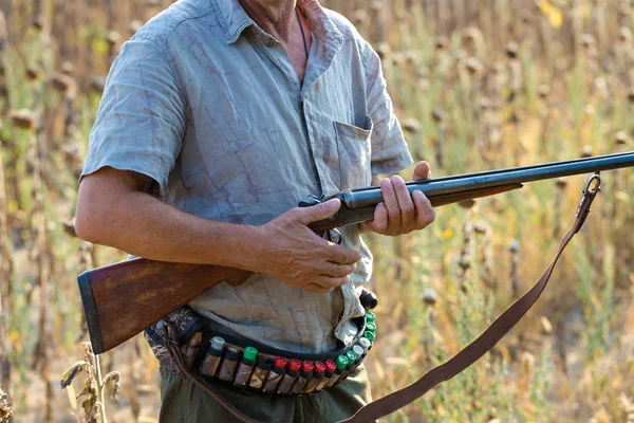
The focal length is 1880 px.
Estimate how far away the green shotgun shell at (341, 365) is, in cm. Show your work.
Edges: (340, 354), (340, 374)
Real size: about 4.5 cm
Size in the image = 374 - 354 = 20 px
Distance = focal length * real size / size in the image = 1880 * 4.5 / 20 = 423.0 cm
